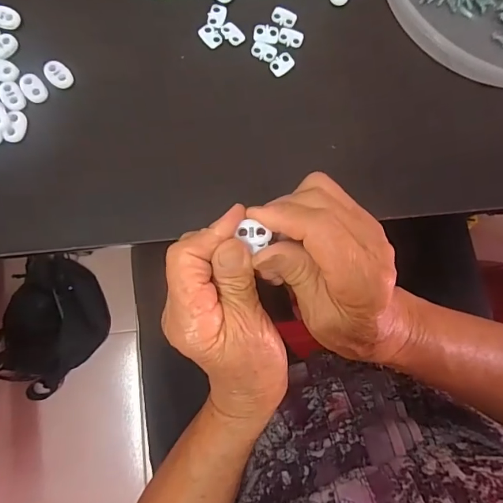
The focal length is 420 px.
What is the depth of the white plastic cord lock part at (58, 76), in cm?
30.6
